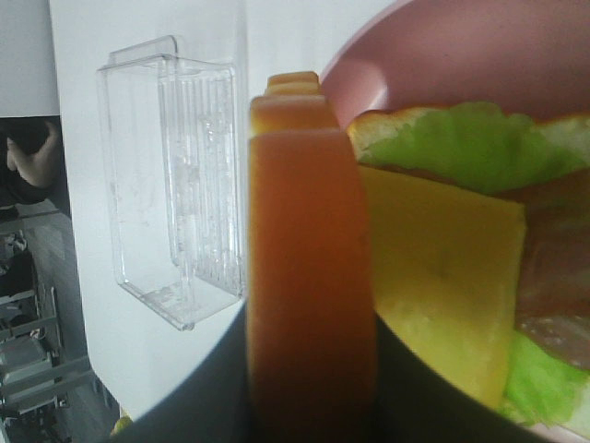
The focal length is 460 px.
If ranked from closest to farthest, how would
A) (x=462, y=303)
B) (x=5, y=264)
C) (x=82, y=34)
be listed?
1. (x=462, y=303)
2. (x=82, y=34)
3. (x=5, y=264)

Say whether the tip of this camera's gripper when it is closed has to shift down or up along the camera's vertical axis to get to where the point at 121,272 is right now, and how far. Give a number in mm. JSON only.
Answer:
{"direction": "down", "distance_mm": 30}

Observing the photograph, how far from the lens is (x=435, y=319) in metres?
0.17

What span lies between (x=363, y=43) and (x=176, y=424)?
160 mm

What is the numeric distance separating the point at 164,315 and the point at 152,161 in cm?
15.8

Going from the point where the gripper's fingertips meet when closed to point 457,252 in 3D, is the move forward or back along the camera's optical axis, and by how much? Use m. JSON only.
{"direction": "forward", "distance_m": 0.045}

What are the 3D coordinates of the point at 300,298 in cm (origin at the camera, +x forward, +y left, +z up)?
(7.1, -0.1, -1.5)

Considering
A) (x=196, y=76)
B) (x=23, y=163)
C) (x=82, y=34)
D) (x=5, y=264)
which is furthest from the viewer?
(x=5, y=264)

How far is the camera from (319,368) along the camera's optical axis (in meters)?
0.07

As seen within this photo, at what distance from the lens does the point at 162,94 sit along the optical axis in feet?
1.31

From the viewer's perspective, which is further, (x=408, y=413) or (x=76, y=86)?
(x=76, y=86)

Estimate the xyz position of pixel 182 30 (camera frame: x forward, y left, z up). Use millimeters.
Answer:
(361, 88, 135)

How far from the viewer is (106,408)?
294.6 centimetres

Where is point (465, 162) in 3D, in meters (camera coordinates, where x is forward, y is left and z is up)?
(0.166, -0.061, 0.015)

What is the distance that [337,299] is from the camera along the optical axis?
72 mm

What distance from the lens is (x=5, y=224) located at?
3167 millimetres

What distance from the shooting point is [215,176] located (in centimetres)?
35.5

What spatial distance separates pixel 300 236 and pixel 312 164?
0.040 ft

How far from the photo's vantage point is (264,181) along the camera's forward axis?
7.5cm

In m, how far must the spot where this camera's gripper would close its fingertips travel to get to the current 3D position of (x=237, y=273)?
0.24

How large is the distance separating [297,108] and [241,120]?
229 millimetres

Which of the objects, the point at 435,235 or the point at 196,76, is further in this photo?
the point at 196,76

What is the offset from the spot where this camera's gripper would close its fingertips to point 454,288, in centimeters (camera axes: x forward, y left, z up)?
(4.7, -5.7, 0.1)

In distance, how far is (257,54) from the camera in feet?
0.96

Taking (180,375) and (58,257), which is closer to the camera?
(180,375)

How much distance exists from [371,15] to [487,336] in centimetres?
15.2

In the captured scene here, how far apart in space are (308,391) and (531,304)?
4.26 inches
